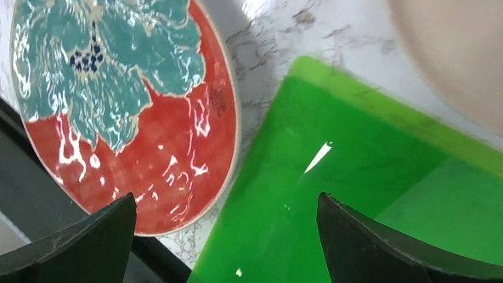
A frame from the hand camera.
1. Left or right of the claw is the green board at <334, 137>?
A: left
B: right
B
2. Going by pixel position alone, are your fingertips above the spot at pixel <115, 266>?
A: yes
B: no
A
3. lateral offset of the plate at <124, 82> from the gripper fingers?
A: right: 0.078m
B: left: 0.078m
B
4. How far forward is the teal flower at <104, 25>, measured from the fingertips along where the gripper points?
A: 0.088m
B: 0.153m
B
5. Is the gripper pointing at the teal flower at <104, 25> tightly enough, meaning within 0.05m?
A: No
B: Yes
A
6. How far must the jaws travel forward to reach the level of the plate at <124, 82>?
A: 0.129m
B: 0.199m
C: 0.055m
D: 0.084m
A
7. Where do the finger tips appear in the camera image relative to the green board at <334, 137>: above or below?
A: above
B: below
B
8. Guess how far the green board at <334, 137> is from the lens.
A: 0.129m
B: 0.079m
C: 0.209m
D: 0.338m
C
